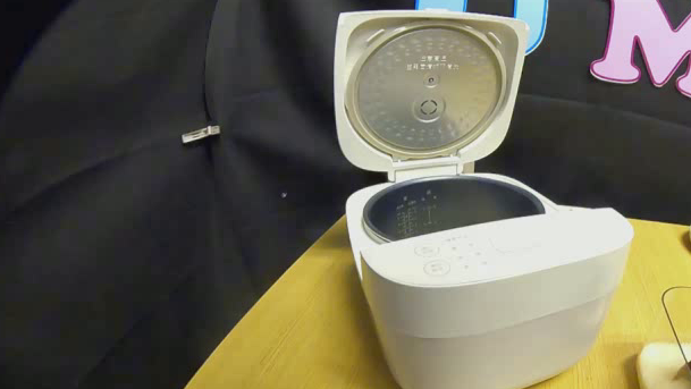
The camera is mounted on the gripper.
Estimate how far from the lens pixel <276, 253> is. Around 98.2cm.
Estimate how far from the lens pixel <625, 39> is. Around 53.6cm.
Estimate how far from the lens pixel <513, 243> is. Around 22.4cm.
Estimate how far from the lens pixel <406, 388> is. Around 27.8cm.
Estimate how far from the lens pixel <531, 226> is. Around 23.7cm.
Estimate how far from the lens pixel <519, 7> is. Around 62.0cm.
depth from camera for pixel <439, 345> Around 22.6cm.
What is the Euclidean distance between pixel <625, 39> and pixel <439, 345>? Around 76.7cm.
